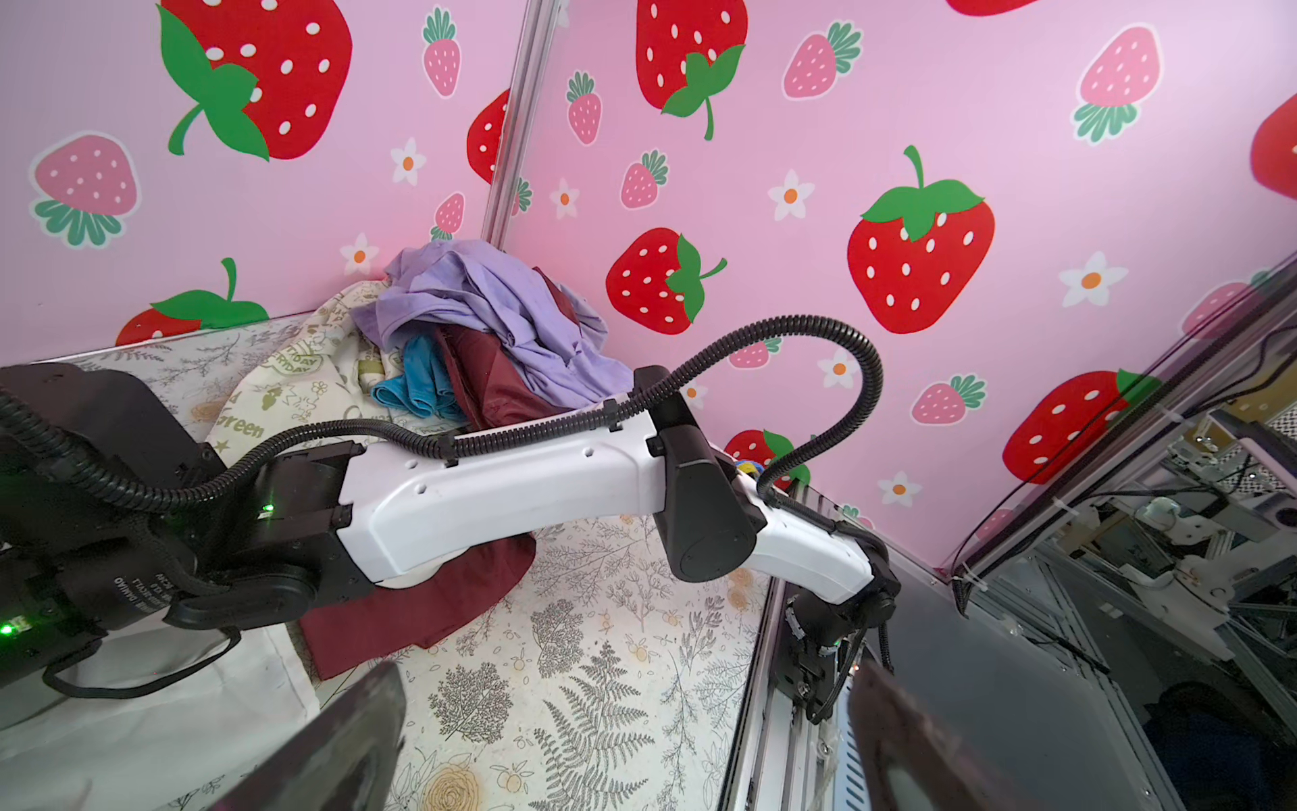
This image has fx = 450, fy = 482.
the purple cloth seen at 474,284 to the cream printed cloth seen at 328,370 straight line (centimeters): 20
